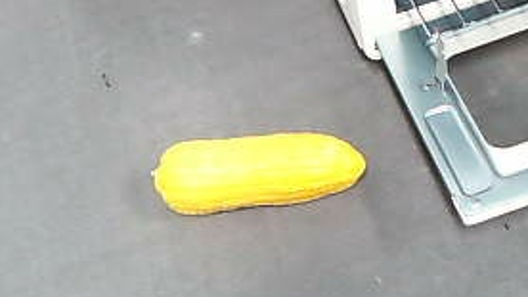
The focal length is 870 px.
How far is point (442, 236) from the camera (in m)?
0.538
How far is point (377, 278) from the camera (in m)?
0.530
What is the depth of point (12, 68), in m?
0.695
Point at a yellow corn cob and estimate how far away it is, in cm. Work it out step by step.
Position in the image: (205, 175)
Edge pixels: (153, 180), (363, 164)
Size in the image = √((363 - 153)² + (180 - 164)²) = 211 px
True size ≈ 13.6 cm
Distance from the camera = focal length × true size / size in the image = 870 × 13.6 / 211 = 56.1 cm
